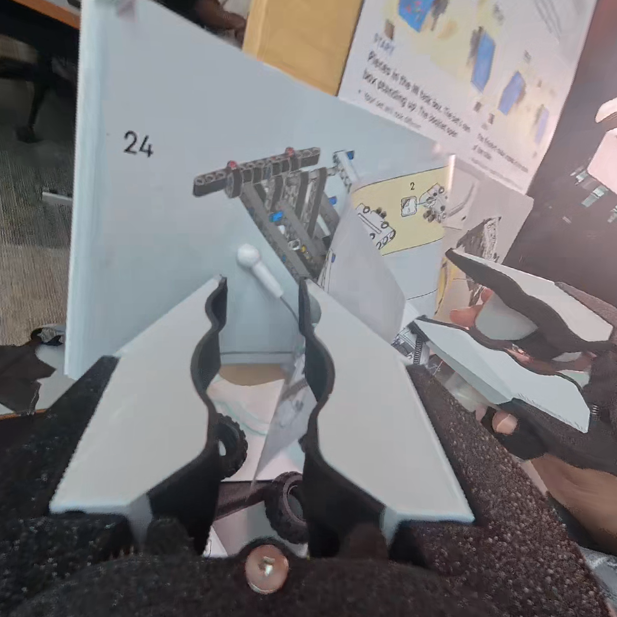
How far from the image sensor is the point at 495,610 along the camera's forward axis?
50 millimetres

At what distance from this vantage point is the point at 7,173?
137.3 centimetres

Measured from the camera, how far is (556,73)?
1.066ft

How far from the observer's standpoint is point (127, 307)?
132 mm

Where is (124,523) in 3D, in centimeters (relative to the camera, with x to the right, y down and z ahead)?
(-3.0, 3.5, 5.7)

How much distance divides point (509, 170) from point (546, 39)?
84 millimetres

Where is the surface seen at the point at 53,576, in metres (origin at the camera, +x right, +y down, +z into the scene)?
(-0.036, 0.038, 0.048)

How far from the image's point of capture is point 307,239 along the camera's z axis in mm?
180

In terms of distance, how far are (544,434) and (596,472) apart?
2.95 inches

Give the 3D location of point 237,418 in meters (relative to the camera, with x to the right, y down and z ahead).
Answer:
(-0.072, 0.106, 0.358)

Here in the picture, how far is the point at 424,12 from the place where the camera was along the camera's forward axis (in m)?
0.19

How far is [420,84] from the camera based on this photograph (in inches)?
8.12

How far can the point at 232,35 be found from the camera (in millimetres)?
1946

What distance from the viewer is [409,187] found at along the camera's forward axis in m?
0.22

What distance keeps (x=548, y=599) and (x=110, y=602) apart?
0.06m
